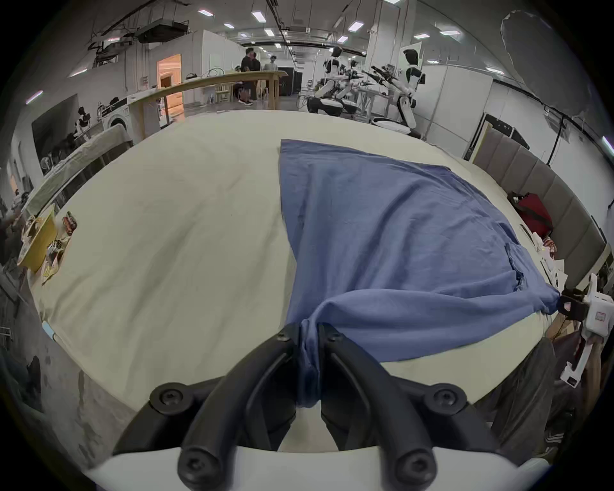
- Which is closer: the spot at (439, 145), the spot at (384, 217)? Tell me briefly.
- The spot at (384, 217), it seems.
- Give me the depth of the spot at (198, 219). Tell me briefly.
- 19.6 cm or so.
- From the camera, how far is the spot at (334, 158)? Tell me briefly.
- 34.0 cm from the camera.
